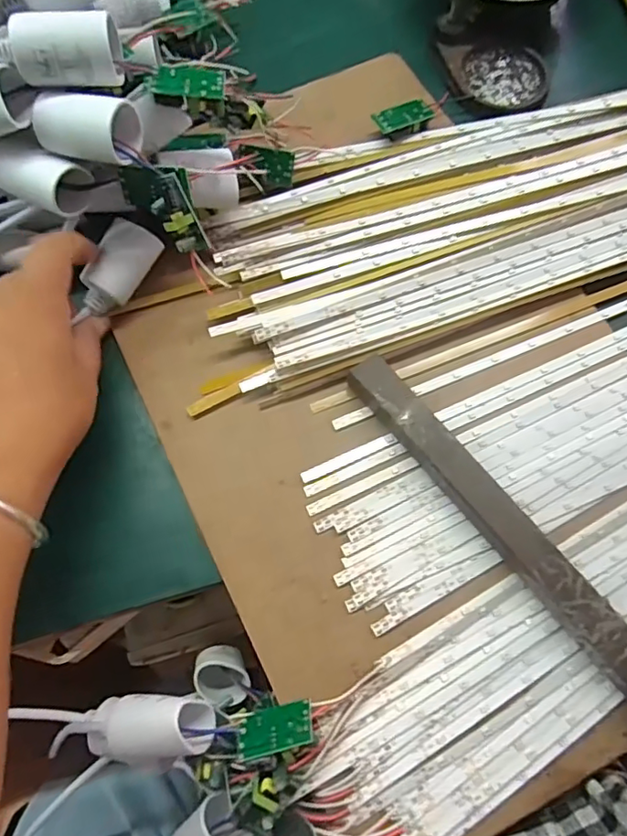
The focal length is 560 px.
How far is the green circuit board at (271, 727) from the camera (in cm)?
25.5
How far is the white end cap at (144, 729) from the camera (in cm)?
26.3
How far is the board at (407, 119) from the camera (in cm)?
37.5
